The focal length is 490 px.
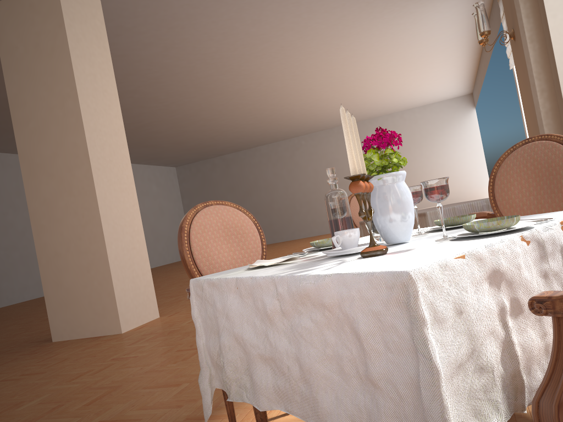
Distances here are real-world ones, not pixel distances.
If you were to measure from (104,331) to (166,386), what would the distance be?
7.98 ft

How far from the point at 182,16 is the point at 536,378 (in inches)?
285

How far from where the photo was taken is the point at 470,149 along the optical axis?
1726 centimetres

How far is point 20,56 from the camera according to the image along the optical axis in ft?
16.6

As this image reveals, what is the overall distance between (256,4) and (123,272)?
4451mm

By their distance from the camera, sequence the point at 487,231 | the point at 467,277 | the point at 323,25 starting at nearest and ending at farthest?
the point at 467,277 < the point at 487,231 < the point at 323,25

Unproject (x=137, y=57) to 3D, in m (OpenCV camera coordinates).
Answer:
(-2.45, -2.71, 8.32)

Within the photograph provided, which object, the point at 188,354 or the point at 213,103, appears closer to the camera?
the point at 188,354

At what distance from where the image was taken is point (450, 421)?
724mm

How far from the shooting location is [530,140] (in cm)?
187

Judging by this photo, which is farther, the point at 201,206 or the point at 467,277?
the point at 201,206

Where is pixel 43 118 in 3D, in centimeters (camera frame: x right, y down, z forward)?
(-244, -101, 500)

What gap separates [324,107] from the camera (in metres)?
14.9

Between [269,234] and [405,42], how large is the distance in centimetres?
1111

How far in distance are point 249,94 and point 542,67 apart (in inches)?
349

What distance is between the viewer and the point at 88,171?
4.85 metres

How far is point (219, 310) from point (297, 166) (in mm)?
18327

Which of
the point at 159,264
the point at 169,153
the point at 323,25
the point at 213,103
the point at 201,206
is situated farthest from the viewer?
the point at 159,264

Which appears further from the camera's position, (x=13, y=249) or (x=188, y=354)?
(x=13, y=249)

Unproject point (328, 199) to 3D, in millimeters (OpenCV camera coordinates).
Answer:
(123, -47, 1277)

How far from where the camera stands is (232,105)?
41.3ft

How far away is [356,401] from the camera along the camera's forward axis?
0.88 meters

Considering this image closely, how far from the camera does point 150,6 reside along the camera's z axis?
21.7 feet
